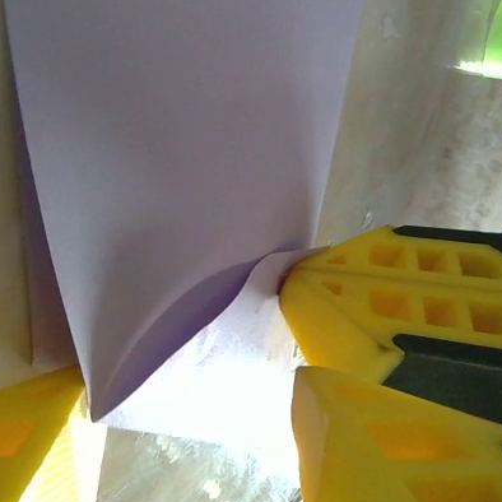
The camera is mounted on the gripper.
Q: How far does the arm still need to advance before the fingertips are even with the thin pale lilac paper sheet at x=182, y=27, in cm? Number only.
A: 2.4
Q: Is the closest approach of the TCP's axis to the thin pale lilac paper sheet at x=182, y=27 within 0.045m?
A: no
